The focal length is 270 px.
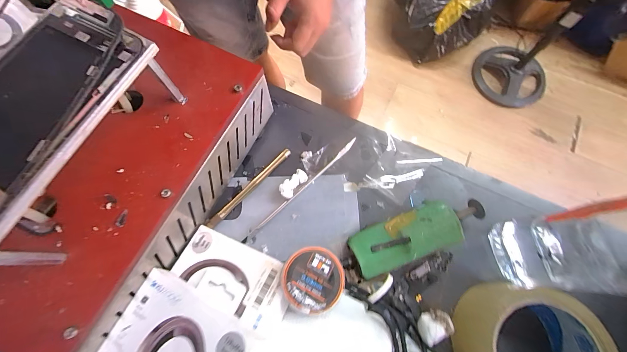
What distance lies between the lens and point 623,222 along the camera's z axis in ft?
0.600

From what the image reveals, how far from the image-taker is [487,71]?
1236mm

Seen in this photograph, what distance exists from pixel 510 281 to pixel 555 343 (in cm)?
5.7

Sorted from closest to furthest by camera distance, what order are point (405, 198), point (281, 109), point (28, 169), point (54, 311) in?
point (28, 169), point (54, 311), point (405, 198), point (281, 109)

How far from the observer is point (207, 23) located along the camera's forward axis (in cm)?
51.7

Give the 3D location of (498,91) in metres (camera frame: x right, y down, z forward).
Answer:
(0.804, -0.367, 1.167)

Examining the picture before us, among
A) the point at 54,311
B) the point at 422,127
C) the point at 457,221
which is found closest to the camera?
the point at 54,311

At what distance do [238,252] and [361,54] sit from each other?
528mm

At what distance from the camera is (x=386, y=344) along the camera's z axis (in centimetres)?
19.5

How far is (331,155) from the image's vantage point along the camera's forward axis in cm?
29.3

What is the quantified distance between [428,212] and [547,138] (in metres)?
1.229

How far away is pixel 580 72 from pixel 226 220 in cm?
159.2

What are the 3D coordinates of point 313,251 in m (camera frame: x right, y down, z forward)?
(0.000, 0.060, 0.211)

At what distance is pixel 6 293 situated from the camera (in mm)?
176

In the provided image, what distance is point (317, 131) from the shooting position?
11.95 inches

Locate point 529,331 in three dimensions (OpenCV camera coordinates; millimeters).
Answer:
(206, 149, 255)

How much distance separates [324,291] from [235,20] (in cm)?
56.9

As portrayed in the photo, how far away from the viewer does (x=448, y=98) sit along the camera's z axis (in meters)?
1.237

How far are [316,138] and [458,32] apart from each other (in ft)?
3.958

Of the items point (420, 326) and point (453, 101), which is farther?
point (453, 101)

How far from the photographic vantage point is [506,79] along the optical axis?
3.874ft

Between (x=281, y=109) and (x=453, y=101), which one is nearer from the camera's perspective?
(x=281, y=109)

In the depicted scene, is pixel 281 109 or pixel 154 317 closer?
pixel 154 317
